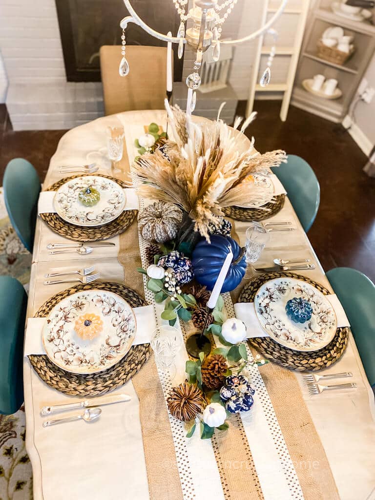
Q: how far apart the plate with blue pumpkin design at (295, 314) and the decorative dinner plate at (89, 331)
A: Approximately 2.0ft.
Q: How much distance separates the camera from the white cloth napkin at (40, 322)?
A: The camera is 4.8ft from the white cloth napkin at (40, 322).
Q: Distance of the plate with blue pumpkin design at (295, 314) from the lens?
A: 5.0ft.
Q: Give the depth of the decorative dinner plate at (89, 331) relative to the camera.
A: 4.8ft.
Q: What's the length of the vector from the white cloth napkin at (40, 322) to the silver knife at (85, 404)?
A: Around 0.9ft, point to point.
Q: Give me the depth of the woven placemat at (100, 377).
A: I'd say 4.6ft.
